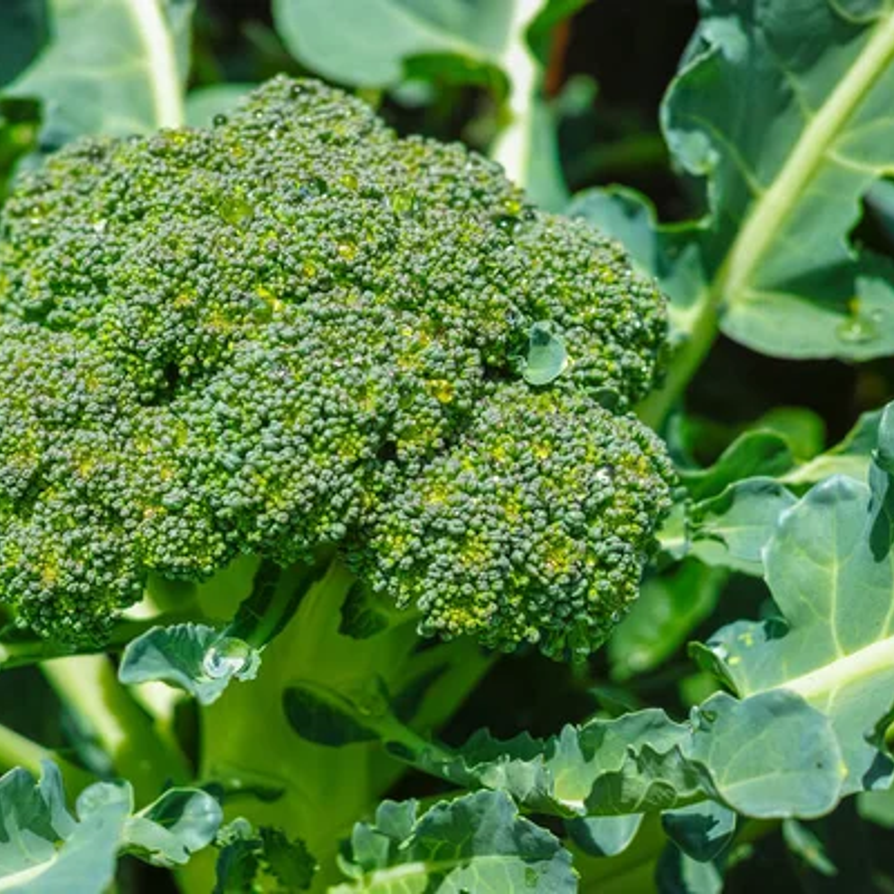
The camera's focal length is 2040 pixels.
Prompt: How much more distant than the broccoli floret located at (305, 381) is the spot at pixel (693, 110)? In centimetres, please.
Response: Around 8.2 cm.

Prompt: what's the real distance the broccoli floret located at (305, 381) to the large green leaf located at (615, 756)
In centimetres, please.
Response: Around 10.0 cm.

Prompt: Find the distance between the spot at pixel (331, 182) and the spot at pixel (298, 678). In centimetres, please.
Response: Around 11.2 cm.

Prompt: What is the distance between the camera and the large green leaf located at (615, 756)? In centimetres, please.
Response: Around 41.6 cm.

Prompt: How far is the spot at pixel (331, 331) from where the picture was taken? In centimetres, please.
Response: Around 42.7 cm.

